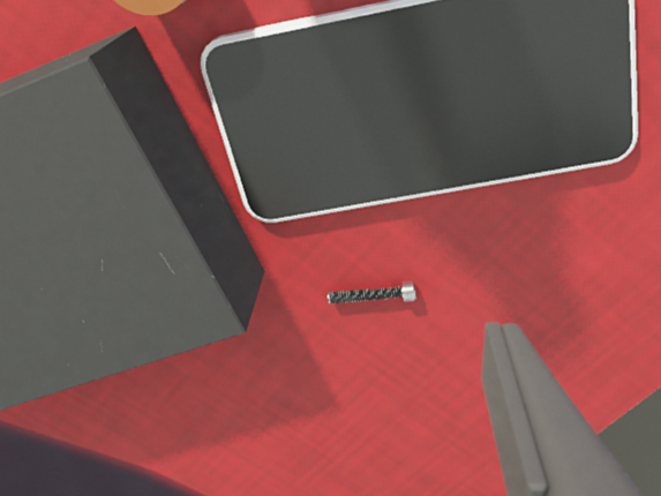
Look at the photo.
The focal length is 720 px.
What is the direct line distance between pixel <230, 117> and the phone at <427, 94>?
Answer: 7.5 cm
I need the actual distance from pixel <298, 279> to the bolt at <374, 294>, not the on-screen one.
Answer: 3.5 cm
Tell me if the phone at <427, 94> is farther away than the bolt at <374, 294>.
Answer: No
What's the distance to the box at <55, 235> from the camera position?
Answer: 26.3 cm
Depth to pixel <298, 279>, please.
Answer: 32.1 cm
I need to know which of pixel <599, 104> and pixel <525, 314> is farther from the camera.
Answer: Pixel <525, 314>
